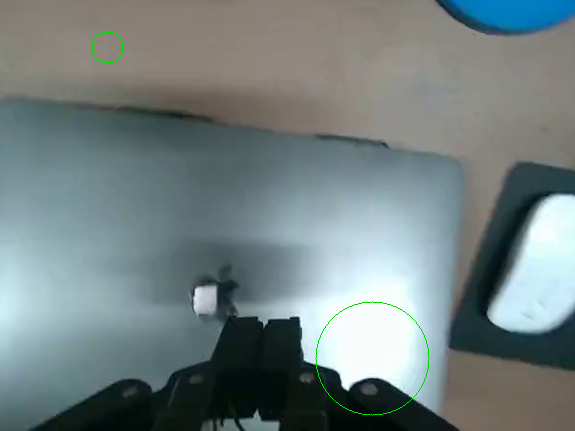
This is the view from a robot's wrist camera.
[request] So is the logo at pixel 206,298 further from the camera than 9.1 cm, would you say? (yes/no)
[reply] yes
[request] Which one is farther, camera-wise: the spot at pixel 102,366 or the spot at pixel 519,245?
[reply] the spot at pixel 519,245
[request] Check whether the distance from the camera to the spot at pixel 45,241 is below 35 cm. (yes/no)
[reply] yes
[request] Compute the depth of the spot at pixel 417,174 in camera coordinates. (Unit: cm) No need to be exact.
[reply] 24 cm
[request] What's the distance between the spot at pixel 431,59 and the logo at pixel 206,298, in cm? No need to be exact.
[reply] 21 cm
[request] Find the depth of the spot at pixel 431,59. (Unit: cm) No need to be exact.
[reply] 24 cm
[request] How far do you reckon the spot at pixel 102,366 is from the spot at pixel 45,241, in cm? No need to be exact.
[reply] 9 cm
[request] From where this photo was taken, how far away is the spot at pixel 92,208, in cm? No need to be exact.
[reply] 23 cm
